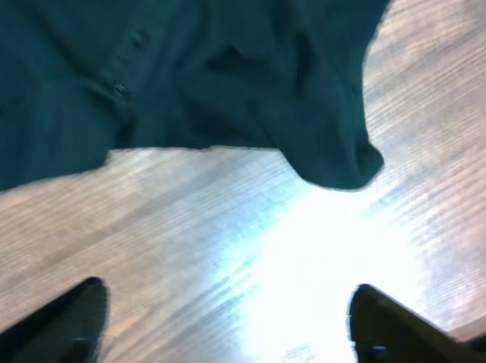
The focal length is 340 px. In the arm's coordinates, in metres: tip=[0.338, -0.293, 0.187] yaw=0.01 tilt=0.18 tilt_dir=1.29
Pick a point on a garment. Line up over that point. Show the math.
Garment: pixel (89, 71)
Going straight down, the gripper lands at: (218, 150)
Gap right in the image ≈ -0.097 m
Gap up in the image ≈ 0.063 m
Image right, in the arm's axes = (cos(yaw), sin(yaw)) = (cos(0.01), sin(0.01)) = (1.000, 0.010)
Image up, in the arm's axes = (-sin(yaw), cos(yaw)) = (-0.010, 1.000)
Move = gap right × image right + gap up × image up = -0.097 × (1.000, 0.010) + 0.063 × (-0.010, 1.000) = (-0.098, 0.062) m
New position = tip + move = (0.338, -0.293) + (-0.098, 0.062) = (0.240, -0.231) m
Length of the move = √((-0.098)² + 0.062²) = 0.116 m
Lined up already (within 0.02 m)? 0.116 ≥ 0.02, so no
